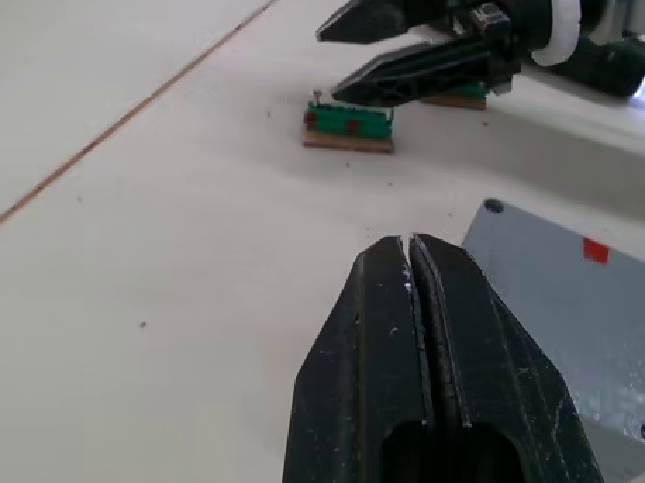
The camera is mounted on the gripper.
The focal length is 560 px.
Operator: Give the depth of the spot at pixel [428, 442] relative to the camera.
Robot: 0.061 m
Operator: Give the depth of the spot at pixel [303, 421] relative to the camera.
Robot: 0.062 m
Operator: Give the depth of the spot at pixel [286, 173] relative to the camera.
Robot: 0.286 m
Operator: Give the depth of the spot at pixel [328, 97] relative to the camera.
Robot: 0.329 m
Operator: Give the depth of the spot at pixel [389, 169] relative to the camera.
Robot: 0.294 m
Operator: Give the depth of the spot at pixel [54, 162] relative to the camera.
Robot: 0.275 m
